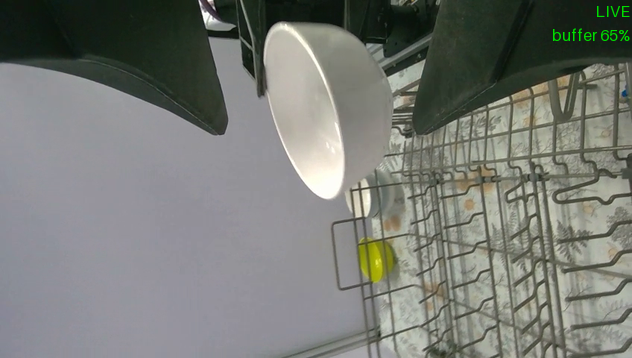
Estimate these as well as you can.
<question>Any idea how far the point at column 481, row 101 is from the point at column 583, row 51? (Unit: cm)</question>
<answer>It's about 4.3 centimeters.</answer>
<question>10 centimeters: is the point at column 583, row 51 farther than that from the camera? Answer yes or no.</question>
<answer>No.</answer>
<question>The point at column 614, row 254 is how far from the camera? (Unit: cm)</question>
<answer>Around 37.1 centimeters.</answer>
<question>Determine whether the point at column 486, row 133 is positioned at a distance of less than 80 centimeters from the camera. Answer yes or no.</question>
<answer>Yes.</answer>
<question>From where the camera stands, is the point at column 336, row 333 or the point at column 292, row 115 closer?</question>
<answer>The point at column 292, row 115 sits closer.</answer>
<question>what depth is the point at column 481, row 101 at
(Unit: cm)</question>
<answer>The point at column 481, row 101 sits about 9.6 centimeters away.</answer>
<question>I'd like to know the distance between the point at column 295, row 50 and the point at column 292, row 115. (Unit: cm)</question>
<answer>About 5.2 centimeters apart.</answer>
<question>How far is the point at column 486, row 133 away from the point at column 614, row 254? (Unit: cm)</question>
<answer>Somewhere around 22.7 centimeters.</answer>
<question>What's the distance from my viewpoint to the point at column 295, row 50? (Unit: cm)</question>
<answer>Roughly 20.1 centimeters from the viewpoint.</answer>
